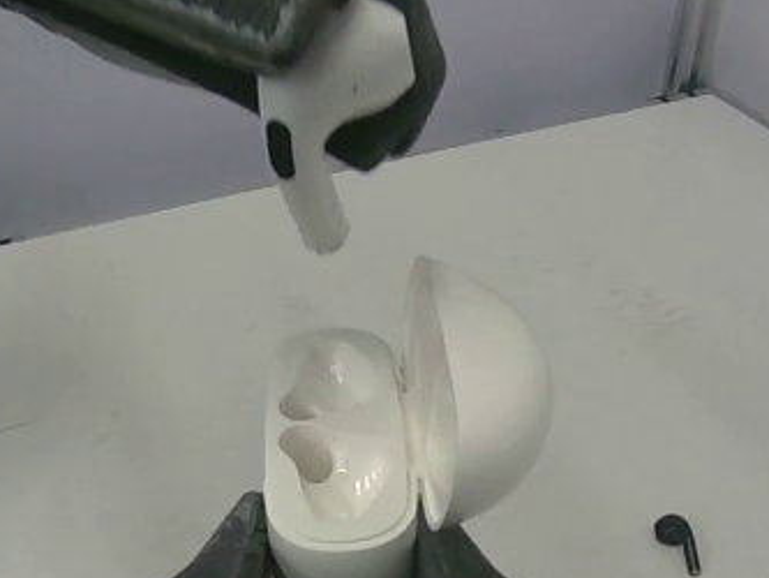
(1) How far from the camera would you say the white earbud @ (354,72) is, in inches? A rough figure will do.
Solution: 4 inches.
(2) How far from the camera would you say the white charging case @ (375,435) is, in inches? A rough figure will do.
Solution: 5 inches.
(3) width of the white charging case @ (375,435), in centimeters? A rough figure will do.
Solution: Somewhere near 4 centimeters.
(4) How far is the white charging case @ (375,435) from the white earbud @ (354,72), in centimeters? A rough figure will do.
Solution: I'd say 5 centimeters.
